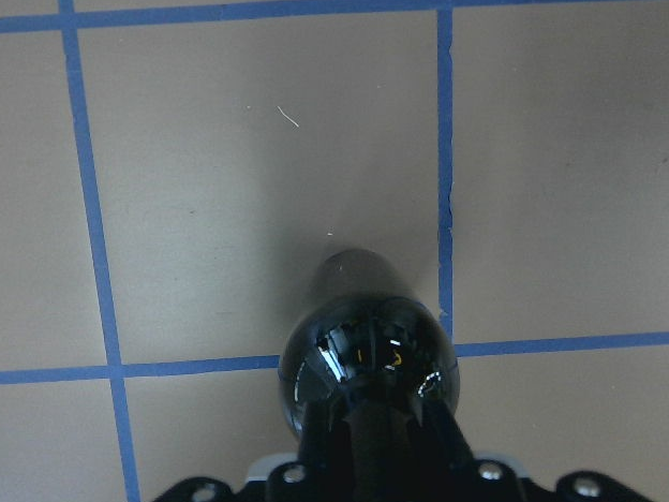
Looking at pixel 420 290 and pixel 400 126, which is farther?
pixel 420 290

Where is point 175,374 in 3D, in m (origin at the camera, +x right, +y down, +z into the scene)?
(-0.117, 0.091, 0.365)

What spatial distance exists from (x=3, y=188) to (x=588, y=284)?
41.3cm

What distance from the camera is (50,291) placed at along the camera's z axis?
351 mm

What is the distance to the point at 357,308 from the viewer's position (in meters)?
0.191

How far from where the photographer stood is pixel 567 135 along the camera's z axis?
0.335 m

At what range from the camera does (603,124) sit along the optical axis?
334mm

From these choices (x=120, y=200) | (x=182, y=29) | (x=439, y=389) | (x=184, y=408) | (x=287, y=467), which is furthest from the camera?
(x=184, y=408)

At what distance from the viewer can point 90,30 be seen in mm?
319

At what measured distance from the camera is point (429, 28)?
0.321 metres

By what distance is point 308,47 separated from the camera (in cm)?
32.2

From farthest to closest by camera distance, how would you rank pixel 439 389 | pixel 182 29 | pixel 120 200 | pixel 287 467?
pixel 120 200 > pixel 182 29 > pixel 439 389 > pixel 287 467

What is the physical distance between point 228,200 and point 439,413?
0.235m

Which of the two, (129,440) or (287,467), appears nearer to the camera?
(287,467)

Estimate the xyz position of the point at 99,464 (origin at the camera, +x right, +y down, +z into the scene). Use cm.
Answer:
(-17.9, 16.3, 37.8)

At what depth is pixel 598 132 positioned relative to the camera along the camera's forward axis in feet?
1.099

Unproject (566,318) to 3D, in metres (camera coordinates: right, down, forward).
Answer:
(0.169, 0.049, 0.360)

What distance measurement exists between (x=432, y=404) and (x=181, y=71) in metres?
0.270

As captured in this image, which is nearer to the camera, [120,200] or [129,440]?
[120,200]

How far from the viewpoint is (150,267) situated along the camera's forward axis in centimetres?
34.9

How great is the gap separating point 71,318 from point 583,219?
37.0 centimetres

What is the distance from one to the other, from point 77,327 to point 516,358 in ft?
1.049

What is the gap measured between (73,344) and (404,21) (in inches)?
12.62
